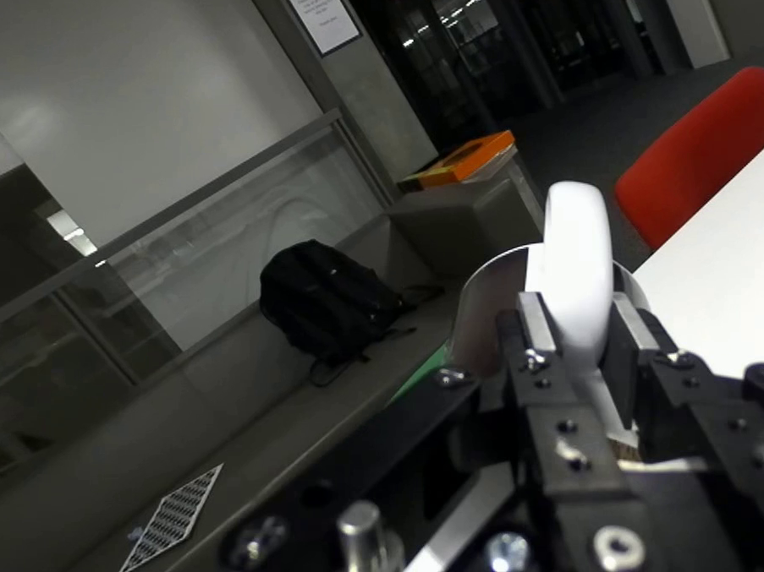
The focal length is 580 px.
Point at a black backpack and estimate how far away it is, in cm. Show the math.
Location: (332, 307)
Edge pixels: (290, 342), (359, 263)
Size in pixels = √((359 - 290)² + (342 - 263)²) = 105 px
Physical size ≈ 34.6 cm
Depth = focal length × physical size / size in pixels = 580 × 34.6 / 105 = 191.1 cm
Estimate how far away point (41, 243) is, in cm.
219.5
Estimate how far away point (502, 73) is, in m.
5.606
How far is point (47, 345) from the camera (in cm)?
208.2
